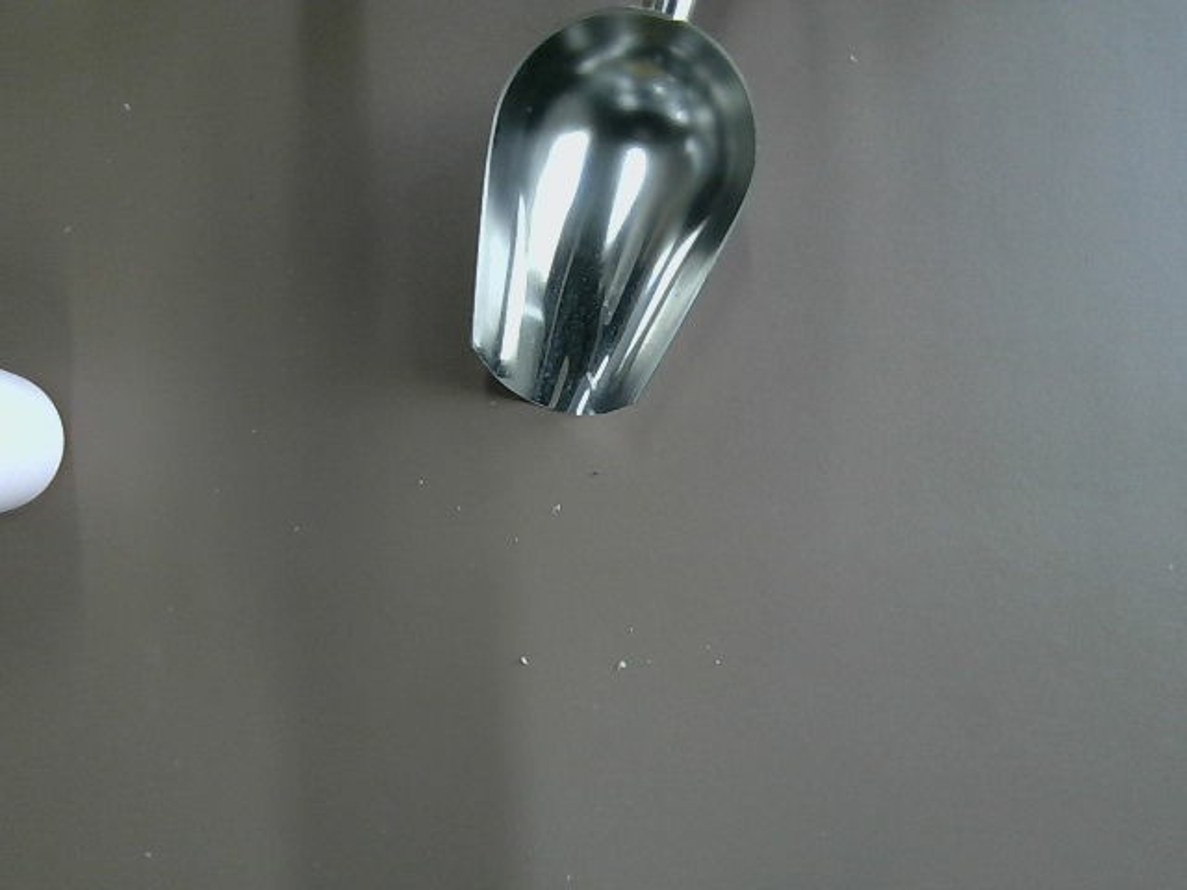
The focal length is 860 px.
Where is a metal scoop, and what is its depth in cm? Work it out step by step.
Pixel: (620, 162)
Endpoints: (484, 191), (733, 218)
Apparent span = √((733 - 484)² + (218 - 191)²) = 250 px
Actual span ≈ 9.2 cm
Distance = focal length · actual span / apparent span = 860 · 9.2 / 250 = 31.6 cm
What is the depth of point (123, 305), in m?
0.35
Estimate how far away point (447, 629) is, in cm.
34.6
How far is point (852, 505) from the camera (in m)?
0.34
